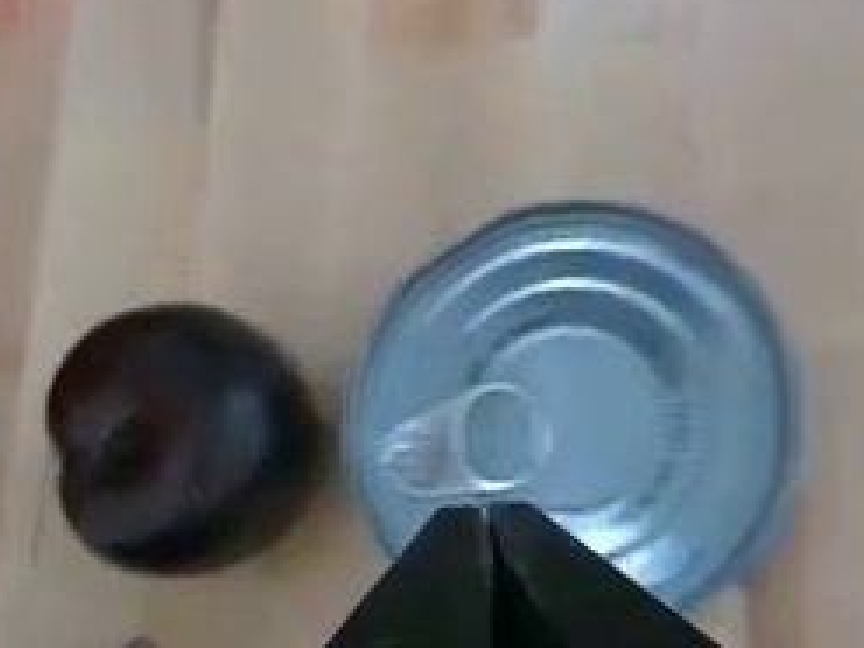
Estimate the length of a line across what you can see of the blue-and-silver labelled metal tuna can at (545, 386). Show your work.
Actual span ≈ 8.4 cm
Opposite edges: (367, 352), (804, 436)
Span in the image = √((804 − 367)² + (436 − 352)²) = 445 px
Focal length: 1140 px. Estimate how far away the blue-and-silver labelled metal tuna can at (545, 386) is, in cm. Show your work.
Depth = focal length × actual span / span in the image = 1140 × 8.4 / 445 = 21.5 cm
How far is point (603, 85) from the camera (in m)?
0.263
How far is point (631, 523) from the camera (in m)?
0.206
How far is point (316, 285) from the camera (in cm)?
27.3
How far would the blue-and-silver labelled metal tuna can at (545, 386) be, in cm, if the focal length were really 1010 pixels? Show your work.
Depth = focal length × actual span / span in the image = 1010 × 8.4 / 445 = 19.1 cm
